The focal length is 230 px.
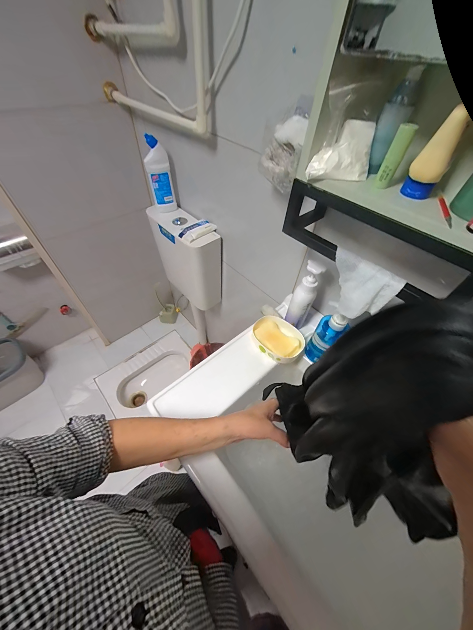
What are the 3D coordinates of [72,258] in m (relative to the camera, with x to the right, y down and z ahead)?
(-0.912, -0.313, 1.280)

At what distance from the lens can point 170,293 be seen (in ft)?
5.37

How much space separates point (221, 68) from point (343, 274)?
0.54 metres

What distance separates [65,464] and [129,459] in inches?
3.51

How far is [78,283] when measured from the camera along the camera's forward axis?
1397 mm

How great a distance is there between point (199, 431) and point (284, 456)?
30.2cm

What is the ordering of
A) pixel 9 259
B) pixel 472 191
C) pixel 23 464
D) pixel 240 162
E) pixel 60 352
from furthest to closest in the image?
pixel 60 352, pixel 9 259, pixel 240 162, pixel 472 191, pixel 23 464

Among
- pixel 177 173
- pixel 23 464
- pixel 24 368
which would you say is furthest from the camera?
pixel 24 368

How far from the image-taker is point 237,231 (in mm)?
848

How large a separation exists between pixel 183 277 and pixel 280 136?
0.76m

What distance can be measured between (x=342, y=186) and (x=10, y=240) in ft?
4.22

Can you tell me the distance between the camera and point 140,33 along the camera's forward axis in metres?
0.64

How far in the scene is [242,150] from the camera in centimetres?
72.7

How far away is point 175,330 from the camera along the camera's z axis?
5.792ft

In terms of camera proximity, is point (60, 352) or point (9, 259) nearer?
point (9, 259)

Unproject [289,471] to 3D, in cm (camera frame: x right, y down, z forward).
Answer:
(12.4, 36.3, 53.6)

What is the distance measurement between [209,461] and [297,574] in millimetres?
260

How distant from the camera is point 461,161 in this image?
1.049 ft

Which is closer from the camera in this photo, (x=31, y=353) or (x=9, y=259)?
(x=9, y=259)

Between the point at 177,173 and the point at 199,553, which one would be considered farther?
the point at 177,173

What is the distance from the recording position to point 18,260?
1.04m

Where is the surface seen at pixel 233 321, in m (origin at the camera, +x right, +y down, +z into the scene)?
(-0.019, 0.044, 1.612)

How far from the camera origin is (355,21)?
1.43 meters
